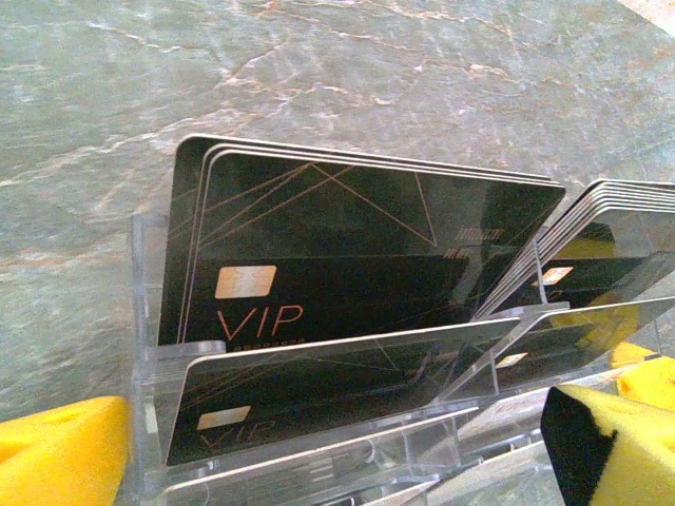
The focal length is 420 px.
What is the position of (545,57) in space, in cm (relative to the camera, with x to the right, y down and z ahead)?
(17.0, -15.7, 32.8)

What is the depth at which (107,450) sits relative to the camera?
0.084 metres

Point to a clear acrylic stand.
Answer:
(148,365)

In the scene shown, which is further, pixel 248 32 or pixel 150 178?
pixel 248 32

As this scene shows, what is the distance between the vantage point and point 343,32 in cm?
23.1

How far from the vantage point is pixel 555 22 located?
349 mm

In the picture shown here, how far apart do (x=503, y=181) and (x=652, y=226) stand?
0.057m

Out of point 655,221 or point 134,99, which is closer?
point 655,221

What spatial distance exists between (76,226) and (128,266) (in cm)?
2.3

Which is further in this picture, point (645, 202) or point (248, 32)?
point (248, 32)

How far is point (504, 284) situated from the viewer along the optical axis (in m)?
0.126

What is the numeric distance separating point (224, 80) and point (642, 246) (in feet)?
0.581

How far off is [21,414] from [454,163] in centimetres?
23.4

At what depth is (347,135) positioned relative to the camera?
0.216 m

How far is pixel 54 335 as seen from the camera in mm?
139

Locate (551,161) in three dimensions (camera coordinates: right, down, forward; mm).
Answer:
(158, -67, 299)

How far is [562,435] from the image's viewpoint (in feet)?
0.283

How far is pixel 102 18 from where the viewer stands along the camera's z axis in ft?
0.558
